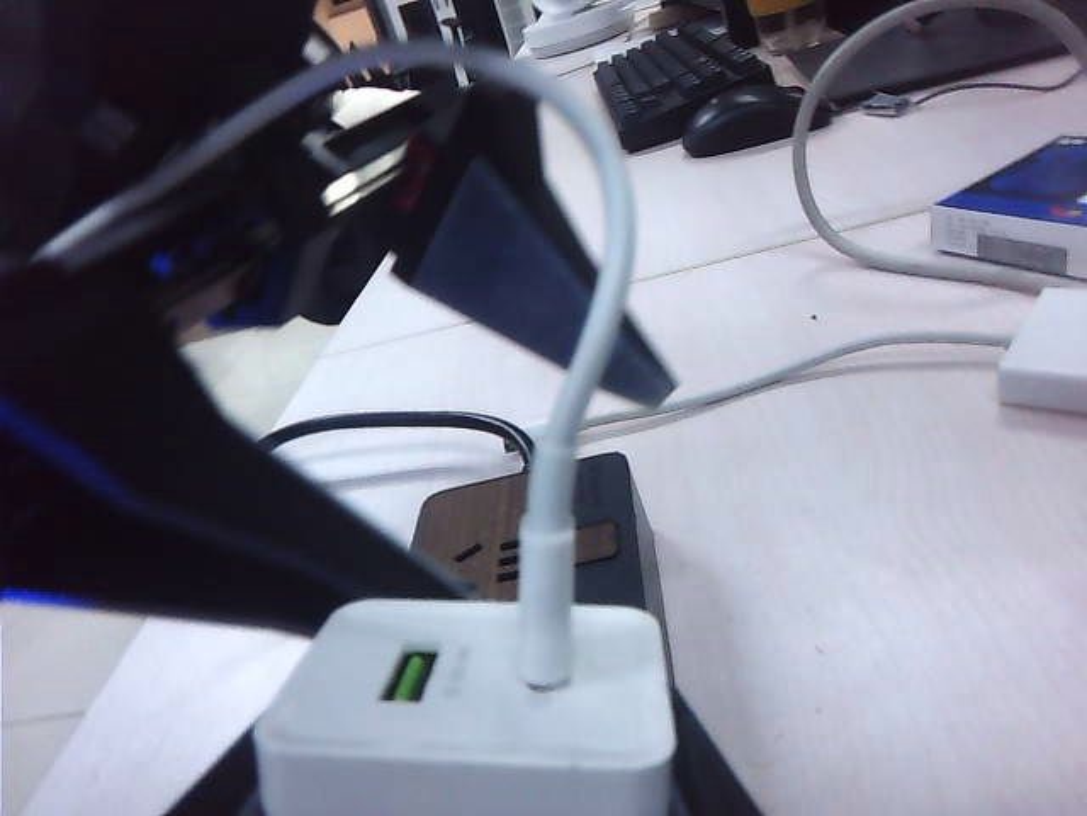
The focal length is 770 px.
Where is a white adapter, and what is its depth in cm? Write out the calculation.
Pixel: (405, 714)
Endpoints: (269, 708), (670, 708)
Apparent span = 670 - 269 = 401 px
True span ≈ 4.3 cm
Distance from the camera = focal length · true span / apparent span = 770 · 4.3 / 401 = 8.3 cm
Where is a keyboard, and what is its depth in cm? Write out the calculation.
Pixel: (654, 85)
Endpoints: (611, 114), (744, 49)
Apparent span = √((744 - 611)² + (114 - 49)²) = 148 px
True span ≈ 13.0 cm
Distance from the camera = focal length · true span / apparent span = 770 · 13.0 / 148 = 67.6 cm
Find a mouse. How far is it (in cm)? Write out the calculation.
Pixel: (741, 118)
Endpoints: (736, 89), (750, 147)
Apparent span = √((750 - 736)² + (147 - 89)²) = 60 px
True span ≈ 4.6 cm
Distance from the camera = focal length · true span / apparent span = 770 · 4.6 / 60 = 59.0 cm
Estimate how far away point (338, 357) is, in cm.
47.2
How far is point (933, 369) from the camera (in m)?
0.293
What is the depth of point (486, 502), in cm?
23.6
